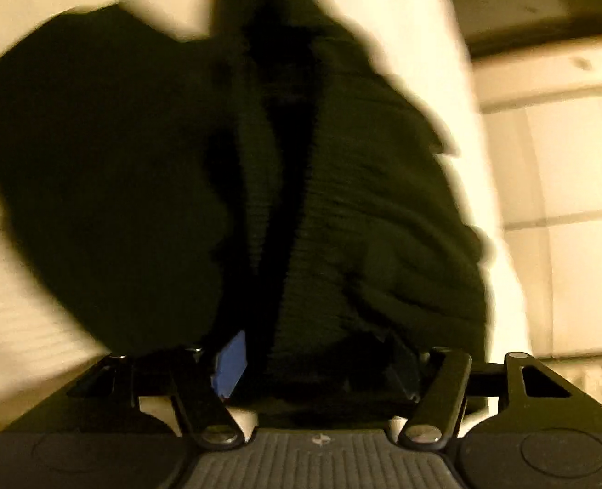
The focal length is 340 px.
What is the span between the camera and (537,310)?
181.4cm

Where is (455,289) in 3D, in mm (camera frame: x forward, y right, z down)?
(160, 77, 22)

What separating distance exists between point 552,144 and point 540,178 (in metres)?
0.230

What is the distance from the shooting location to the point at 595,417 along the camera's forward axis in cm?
4.5

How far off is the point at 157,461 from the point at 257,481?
0.058 feet

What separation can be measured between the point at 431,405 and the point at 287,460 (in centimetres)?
3.4

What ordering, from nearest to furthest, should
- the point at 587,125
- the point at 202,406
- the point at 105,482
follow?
the point at 105,482, the point at 202,406, the point at 587,125

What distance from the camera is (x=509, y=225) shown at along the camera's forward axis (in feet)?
6.147

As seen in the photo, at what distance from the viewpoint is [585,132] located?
1474 millimetres

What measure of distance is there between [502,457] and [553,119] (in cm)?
229.7

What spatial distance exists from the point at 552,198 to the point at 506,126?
1.748 ft

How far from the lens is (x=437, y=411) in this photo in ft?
0.201

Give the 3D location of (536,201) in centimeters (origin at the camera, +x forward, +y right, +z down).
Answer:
(174.9, 144.1, -27.6)

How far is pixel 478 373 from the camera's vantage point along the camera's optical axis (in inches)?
3.15

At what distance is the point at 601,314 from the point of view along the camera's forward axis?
1.536 metres

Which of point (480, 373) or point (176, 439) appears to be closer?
point (176, 439)

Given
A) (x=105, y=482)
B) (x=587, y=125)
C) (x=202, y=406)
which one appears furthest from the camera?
(x=587, y=125)

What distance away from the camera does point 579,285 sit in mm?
1629

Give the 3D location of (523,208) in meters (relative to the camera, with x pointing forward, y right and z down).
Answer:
(1.811, 1.369, -0.234)

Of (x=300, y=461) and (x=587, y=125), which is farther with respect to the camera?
(x=587, y=125)

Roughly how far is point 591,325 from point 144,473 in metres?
2.476

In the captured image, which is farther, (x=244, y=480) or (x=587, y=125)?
(x=587, y=125)

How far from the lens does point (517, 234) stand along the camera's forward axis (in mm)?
1850
